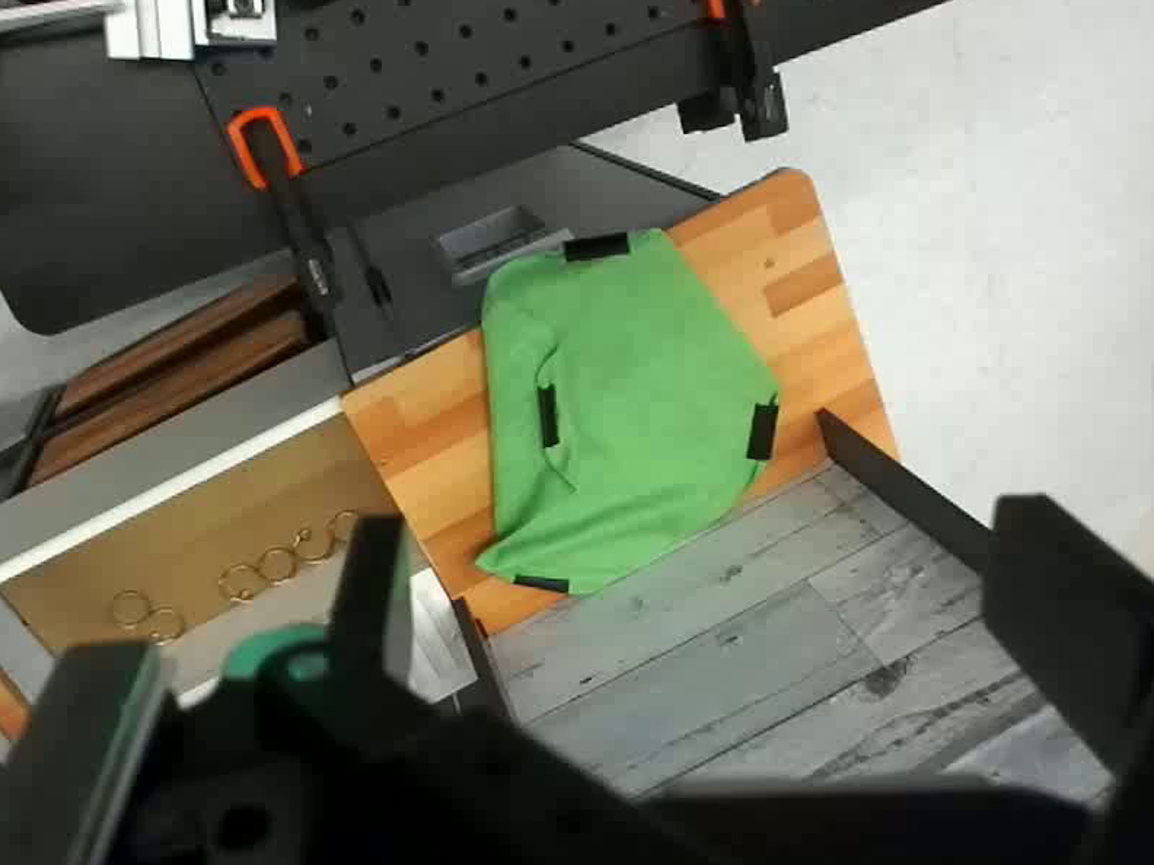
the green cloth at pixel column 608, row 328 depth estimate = 81 centimetres
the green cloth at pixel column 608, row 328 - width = 22 centimetres
